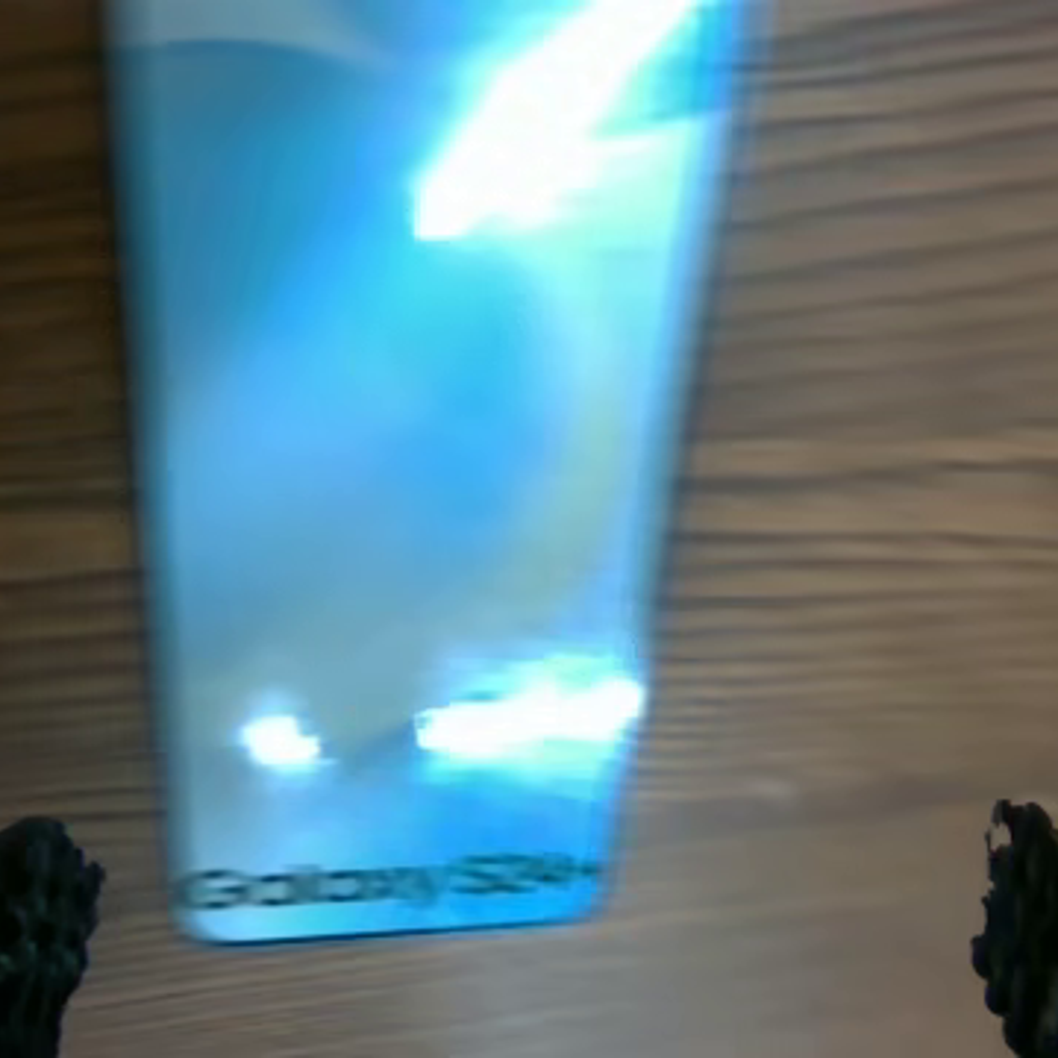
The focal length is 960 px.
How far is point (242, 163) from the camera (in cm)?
11.6
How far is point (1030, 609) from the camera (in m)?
0.178
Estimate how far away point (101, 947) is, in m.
0.170
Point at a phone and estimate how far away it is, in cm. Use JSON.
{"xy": [421, 180], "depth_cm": 12.0}
